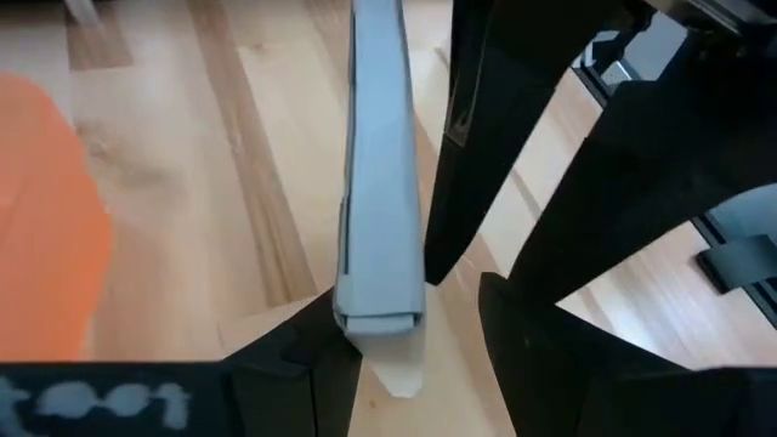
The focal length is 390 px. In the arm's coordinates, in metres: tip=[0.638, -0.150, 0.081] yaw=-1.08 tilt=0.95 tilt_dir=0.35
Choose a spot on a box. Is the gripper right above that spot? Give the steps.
Box: pixel (381, 182)
Spot straight below the gripper: (383, 360)
Offset right in the picture: about -0.020 m
Offset up in the picture: about 0.001 m
Picture right, in the arm's axes = (cos(yaw), sin(yaw)) = (cos(-1.08), sin(-1.08)) = (0.471, -0.882)
Picture up, in the arm's axes = (-sin(yaw), cos(yaw)) = (0.882, 0.471)
Move = offset right * picture right + offset up * picture up = -0.020 * (0.471, -0.882) + 0.001 * (0.882, 0.471) = (-0.009, 0.018) m
Target = tip + move = (0.638, -0.150) + (-0.009, 0.018) = (0.629, -0.132) m
Distance to move = sqrt((-0.009)^2 + 0.018^2) = 0.02012 m
Lined up (within 0.02 m)? 0.02012 >= 0.02, so no
